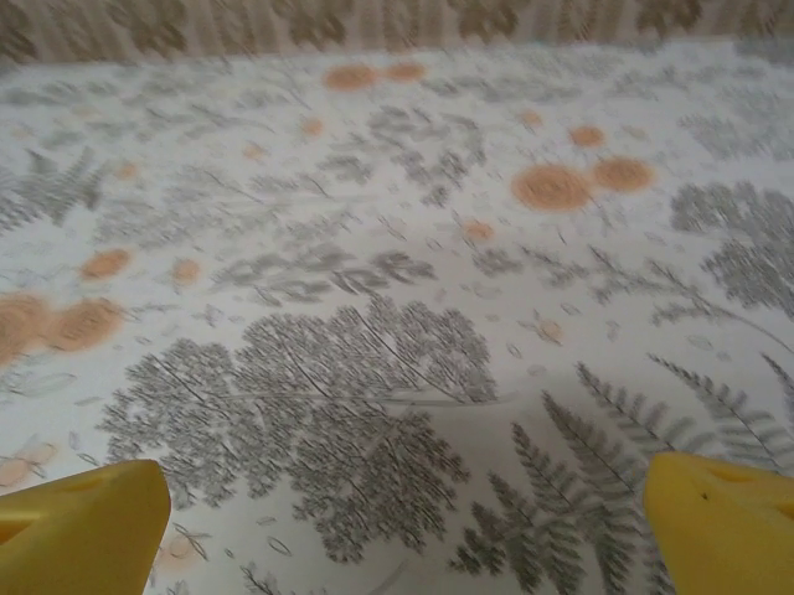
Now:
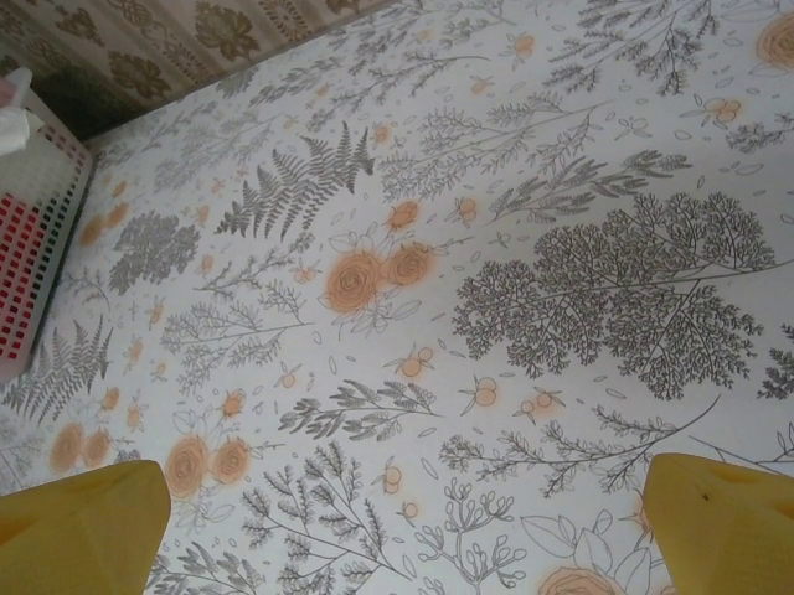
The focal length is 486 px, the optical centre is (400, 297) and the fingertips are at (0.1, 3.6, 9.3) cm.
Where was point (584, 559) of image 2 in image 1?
out of view
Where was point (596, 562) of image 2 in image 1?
out of view
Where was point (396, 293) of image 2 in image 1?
[46, 359]
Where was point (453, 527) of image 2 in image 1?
out of view
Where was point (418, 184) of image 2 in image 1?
[139, 231]
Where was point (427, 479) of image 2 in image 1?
out of view
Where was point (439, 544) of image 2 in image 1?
out of view
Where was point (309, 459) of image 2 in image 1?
out of view
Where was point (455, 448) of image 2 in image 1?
out of view
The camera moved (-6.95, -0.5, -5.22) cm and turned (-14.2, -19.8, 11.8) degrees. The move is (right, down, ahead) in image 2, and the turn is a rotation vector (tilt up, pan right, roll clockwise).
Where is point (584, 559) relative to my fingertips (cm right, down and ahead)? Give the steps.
Same point in image 1: out of view, so can't triangulate
Depth ≈ 20.6 cm
Right of the camera ≈ 7.9 cm
Down from the camera ≈ 11.3 cm
Offset = (right, down, depth) - fingertips = (7.9, 11.3, 20.6) - (0.1, 3.6, 9.3) = (7.8, 7.7, 11.3) cm
Between the fingers? no
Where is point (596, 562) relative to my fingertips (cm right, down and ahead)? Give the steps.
Same point in image 1: out of view, so can't triangulate
Depth ≈ 20.4 cm
Right of the camera ≈ 8.3 cm
Down from the camera ≈ 11.3 cm
Offset = (right, down, depth) - fingertips = (8.3, 11.3, 20.4) - (0.1, 3.6, 9.3) = (8.2, 7.7, 11.1) cm
Between the fingers? no
